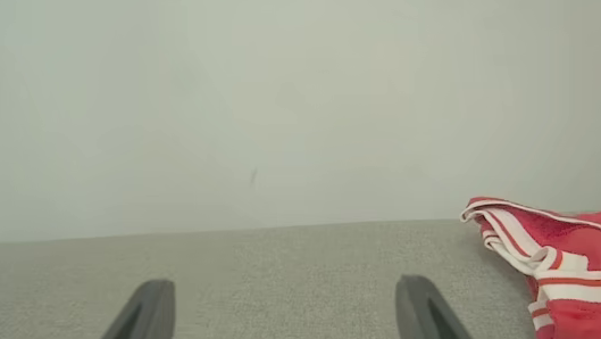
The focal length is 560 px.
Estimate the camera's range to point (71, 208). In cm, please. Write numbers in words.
sixty-seven centimetres
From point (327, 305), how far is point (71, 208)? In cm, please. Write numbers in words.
forty-four centimetres
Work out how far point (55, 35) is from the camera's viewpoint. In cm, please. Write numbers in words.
sixty-three centimetres
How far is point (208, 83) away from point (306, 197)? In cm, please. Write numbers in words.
sixteen centimetres
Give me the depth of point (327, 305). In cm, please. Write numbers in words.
thirty-four centimetres
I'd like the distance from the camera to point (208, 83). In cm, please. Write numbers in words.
sixty-two centimetres
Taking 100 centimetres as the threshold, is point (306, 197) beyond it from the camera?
no
